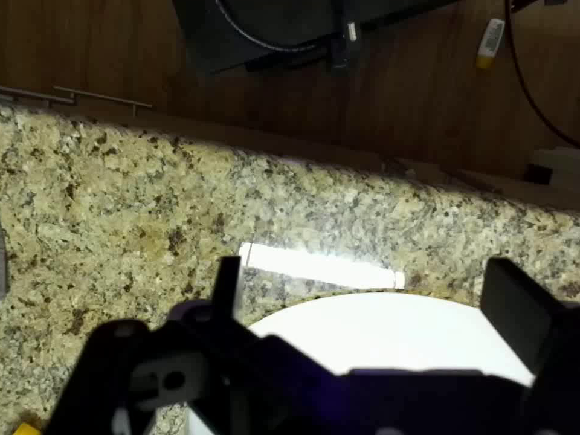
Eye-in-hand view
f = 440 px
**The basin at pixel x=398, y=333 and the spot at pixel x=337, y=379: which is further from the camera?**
basin at pixel x=398, y=333

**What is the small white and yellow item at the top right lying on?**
The brown wooden floor.

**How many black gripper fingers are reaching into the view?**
There are two black gripper fingers.

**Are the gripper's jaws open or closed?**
The gripper's jaws are open.

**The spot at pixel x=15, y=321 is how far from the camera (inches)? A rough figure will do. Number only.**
17

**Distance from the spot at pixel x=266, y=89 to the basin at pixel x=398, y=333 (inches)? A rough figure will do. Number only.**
40

